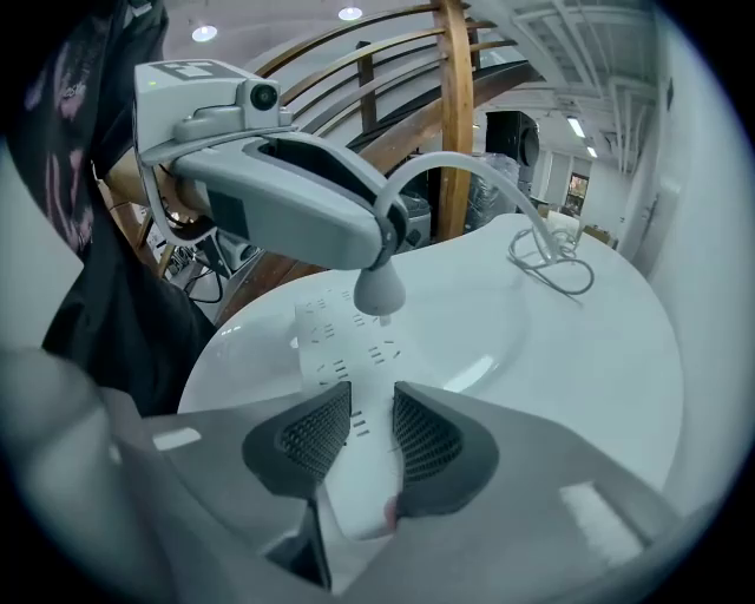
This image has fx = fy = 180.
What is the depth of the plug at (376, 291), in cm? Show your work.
Actual size ≈ 3.1 cm
Edges: (354, 303), (400, 280)
Size in pixels = √((400 − 354)² + (303 − 280)²) = 51 px
Depth = focal length × actual size / size in pixels = 180 × 3.1 / 51 = 10.9 cm
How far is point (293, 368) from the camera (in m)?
0.157
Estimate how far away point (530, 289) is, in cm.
21.7
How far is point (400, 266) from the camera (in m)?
0.297
